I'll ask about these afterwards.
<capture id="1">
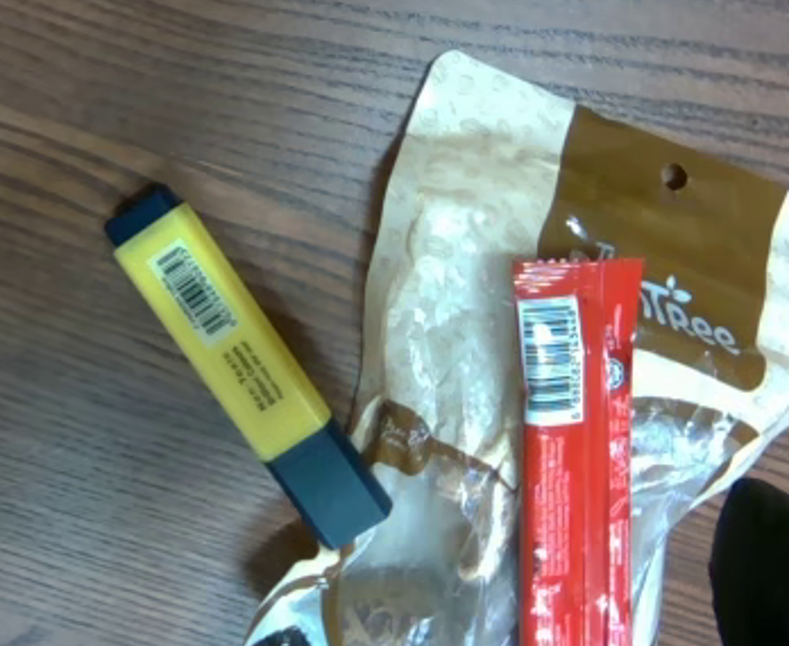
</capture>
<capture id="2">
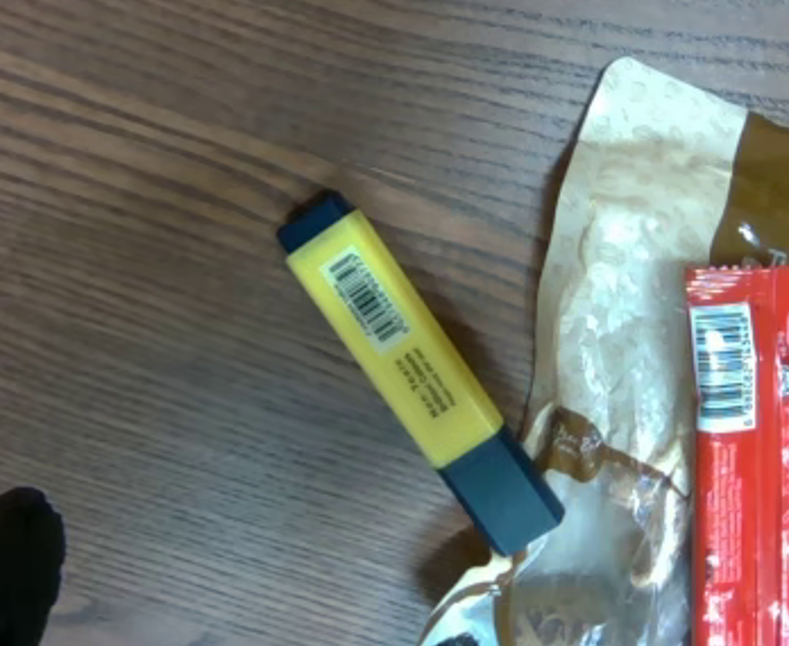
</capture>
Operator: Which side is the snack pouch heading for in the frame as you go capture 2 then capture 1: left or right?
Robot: left
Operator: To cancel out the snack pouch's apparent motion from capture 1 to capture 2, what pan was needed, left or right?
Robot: right
